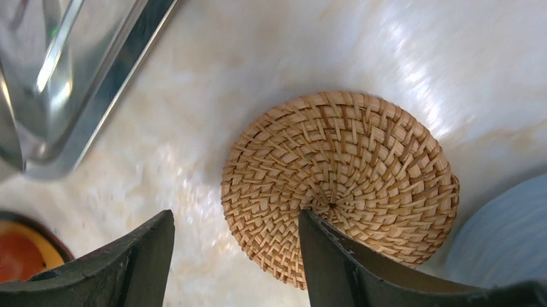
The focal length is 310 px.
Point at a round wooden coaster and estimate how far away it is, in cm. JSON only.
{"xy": [336, 156], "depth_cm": 13.3}
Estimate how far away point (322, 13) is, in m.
0.119
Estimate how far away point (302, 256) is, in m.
0.139
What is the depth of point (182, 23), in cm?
13.3
